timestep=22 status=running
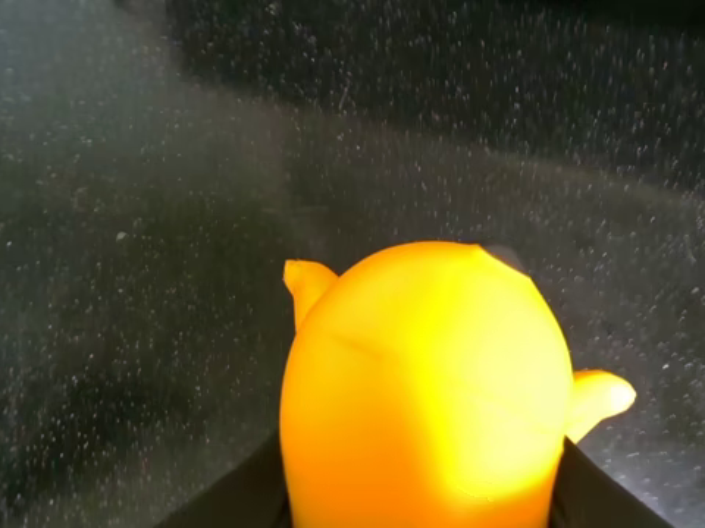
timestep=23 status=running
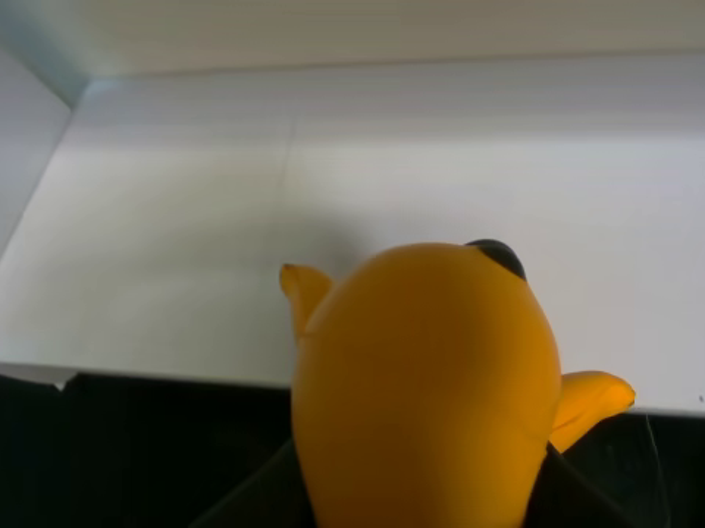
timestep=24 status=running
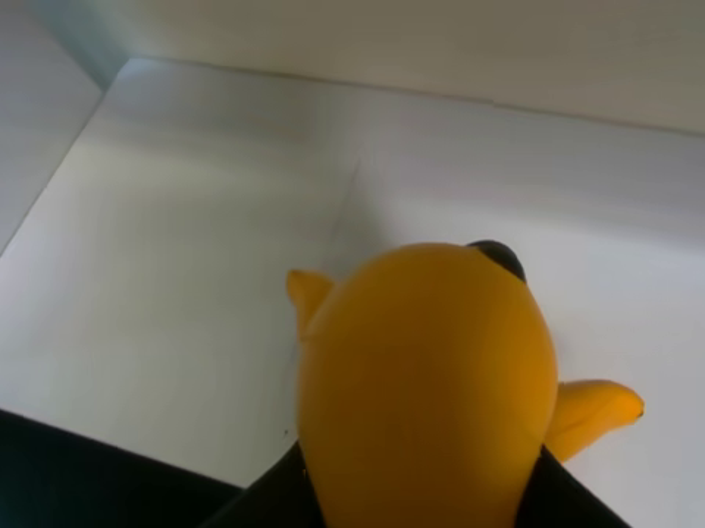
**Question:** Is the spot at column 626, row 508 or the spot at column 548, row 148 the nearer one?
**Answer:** the spot at column 626, row 508

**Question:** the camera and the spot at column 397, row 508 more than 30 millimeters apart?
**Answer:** yes

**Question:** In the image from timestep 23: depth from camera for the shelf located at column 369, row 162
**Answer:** 260 millimeters

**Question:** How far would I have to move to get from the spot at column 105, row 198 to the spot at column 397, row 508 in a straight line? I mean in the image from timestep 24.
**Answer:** 231 millimeters

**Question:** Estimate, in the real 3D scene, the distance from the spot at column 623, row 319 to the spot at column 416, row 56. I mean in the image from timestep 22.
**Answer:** 156 millimeters

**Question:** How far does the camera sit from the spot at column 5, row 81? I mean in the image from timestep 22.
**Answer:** 259 millimeters

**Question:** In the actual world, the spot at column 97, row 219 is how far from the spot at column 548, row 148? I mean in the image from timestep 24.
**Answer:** 221 millimeters

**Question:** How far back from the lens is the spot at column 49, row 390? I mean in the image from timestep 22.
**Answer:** 208 millimeters

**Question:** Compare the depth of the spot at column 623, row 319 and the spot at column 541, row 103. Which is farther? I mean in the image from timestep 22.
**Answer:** the spot at column 541, row 103

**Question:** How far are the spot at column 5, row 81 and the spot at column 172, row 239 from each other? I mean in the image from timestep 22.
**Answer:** 134 millimeters

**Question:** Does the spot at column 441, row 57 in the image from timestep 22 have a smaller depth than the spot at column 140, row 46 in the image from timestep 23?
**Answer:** yes

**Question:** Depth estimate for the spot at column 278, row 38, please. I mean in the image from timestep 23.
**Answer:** 286 millimeters

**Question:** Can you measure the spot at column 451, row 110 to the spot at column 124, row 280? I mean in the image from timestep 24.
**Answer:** 177 millimeters

